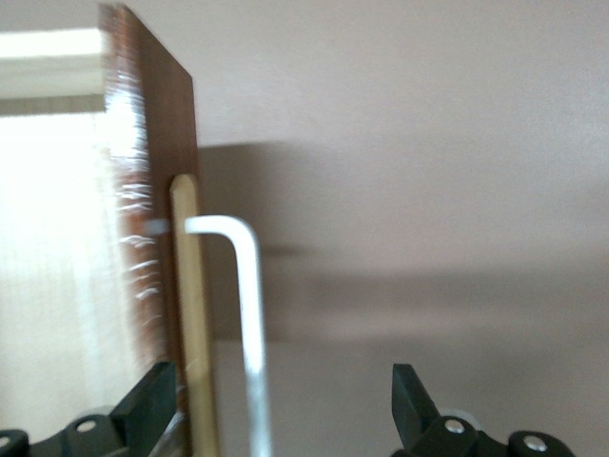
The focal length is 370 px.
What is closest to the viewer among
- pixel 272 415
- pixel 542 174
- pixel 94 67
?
pixel 94 67

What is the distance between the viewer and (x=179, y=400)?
162 mm

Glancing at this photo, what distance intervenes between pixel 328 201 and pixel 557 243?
0.649 ft

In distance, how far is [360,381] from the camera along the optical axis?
0.33 m

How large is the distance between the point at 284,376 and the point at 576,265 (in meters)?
0.27

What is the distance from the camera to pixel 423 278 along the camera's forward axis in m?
0.32

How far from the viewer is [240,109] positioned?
320 mm

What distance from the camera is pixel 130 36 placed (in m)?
0.14

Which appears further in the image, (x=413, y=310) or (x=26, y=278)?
(x=413, y=310)

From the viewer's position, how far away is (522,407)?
0.33 meters

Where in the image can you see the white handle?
[252,323]

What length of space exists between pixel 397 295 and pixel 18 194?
11.06 inches

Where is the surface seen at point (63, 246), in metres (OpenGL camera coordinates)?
(-0.142, -0.008, -0.213)

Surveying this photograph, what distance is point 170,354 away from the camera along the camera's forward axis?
161 millimetres

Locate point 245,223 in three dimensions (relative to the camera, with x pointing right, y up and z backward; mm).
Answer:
(-55, 8, -328)

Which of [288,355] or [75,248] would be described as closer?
[75,248]

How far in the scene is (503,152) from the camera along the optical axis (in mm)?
308

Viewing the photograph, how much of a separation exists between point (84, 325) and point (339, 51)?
10.93 inches
